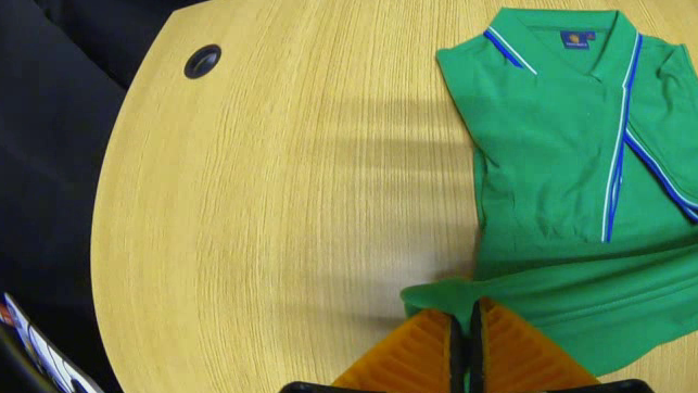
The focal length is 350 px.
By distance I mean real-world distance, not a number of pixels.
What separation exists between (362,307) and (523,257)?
0.125m

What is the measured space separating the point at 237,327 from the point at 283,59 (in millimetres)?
297

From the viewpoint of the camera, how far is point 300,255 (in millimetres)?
275

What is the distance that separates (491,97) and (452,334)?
21.9cm

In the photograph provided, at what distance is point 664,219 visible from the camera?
186 mm

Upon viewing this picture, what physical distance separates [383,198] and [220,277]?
0.169 m

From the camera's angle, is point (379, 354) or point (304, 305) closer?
point (379, 354)

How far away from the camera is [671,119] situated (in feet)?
0.643

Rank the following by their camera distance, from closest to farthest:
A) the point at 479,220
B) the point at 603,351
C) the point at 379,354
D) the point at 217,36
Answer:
the point at 379,354 → the point at 603,351 → the point at 479,220 → the point at 217,36

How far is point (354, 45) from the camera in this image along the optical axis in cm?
32.8

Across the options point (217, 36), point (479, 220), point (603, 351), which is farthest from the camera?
point (217, 36)

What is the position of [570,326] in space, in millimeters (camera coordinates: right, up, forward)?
(122, -94, 163)

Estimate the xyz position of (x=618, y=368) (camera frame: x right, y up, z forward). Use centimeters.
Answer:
(16.9, -14.9, 16.1)

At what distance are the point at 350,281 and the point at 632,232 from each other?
0.219 m

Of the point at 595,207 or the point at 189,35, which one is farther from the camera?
the point at 189,35

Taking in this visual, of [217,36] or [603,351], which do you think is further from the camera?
[217,36]

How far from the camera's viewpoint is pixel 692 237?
0.562 feet

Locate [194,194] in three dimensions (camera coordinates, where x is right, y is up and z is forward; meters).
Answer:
(-0.158, -0.002, 0.327)

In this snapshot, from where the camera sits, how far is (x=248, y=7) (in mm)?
404

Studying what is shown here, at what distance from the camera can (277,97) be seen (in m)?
0.331

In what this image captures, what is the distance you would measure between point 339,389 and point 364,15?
0.385m

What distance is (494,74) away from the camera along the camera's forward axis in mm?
260

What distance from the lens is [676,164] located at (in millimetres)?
188
